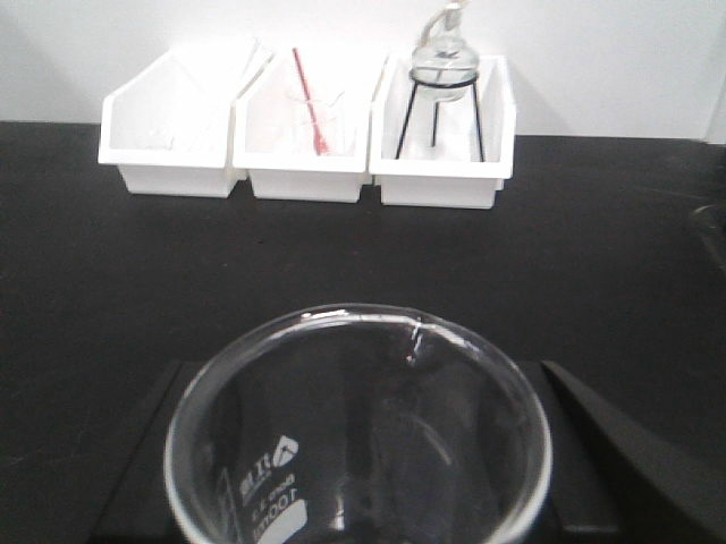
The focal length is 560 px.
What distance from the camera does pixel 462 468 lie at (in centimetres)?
11.1

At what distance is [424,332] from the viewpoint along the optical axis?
117mm

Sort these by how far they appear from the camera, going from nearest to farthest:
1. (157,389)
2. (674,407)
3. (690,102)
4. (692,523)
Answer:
1. (692,523)
2. (157,389)
3. (674,407)
4. (690,102)

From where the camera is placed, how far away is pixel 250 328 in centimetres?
49.7

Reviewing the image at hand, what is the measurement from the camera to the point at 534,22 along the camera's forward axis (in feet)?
2.341

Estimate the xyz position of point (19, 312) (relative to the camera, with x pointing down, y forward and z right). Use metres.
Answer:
(0.055, 0.523, -0.316)

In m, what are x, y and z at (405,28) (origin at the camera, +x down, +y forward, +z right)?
(-0.295, 0.739, 0.058)

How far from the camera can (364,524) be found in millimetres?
125

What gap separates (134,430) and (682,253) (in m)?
0.600

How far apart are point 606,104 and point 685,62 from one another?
0.335ft

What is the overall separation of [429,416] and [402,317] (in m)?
0.021

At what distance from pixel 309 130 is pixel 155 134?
20.0 centimetres

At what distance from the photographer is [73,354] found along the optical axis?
0.478 metres

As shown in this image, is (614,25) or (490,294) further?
(614,25)

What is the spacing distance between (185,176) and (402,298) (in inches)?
12.41

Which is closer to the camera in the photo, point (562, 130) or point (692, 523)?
point (692, 523)

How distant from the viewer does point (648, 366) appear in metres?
0.449

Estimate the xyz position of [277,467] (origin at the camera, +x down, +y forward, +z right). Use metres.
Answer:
(0.045, 0.118, -0.018)

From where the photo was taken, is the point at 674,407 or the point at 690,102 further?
the point at 690,102

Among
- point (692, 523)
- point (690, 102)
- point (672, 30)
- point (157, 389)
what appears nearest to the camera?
point (692, 523)

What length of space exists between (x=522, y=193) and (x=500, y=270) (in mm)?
156

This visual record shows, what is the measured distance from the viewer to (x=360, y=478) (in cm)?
12.6

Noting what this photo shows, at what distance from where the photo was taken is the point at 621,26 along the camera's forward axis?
27.73 inches
